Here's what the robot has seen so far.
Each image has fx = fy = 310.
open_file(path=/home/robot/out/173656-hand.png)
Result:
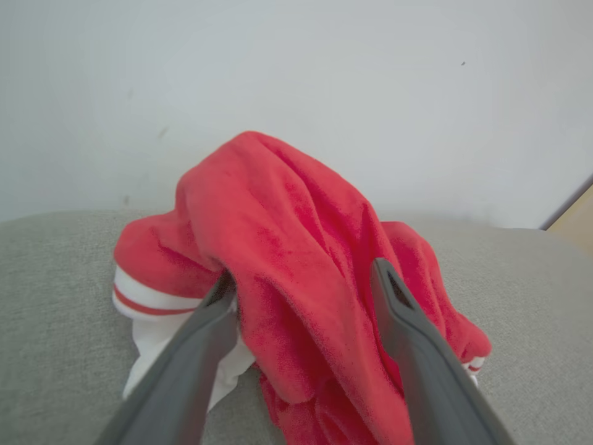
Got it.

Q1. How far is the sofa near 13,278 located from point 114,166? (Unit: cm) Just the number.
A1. 19

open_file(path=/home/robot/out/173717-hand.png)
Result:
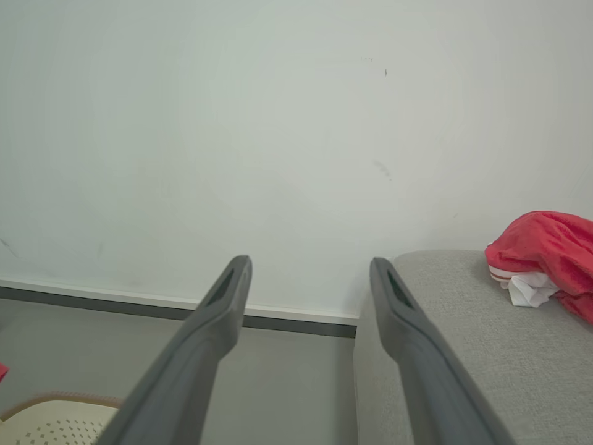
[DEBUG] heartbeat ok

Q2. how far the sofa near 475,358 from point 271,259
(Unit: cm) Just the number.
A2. 48

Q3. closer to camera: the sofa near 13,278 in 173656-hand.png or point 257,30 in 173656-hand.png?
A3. sofa near 13,278 in 173656-hand.png

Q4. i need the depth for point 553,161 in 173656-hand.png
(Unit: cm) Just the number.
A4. 61

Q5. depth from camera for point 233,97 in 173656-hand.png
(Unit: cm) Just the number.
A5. 32

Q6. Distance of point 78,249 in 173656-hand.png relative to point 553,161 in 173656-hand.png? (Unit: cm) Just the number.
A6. 81

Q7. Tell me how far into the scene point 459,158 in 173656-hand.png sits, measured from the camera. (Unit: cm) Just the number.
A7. 50

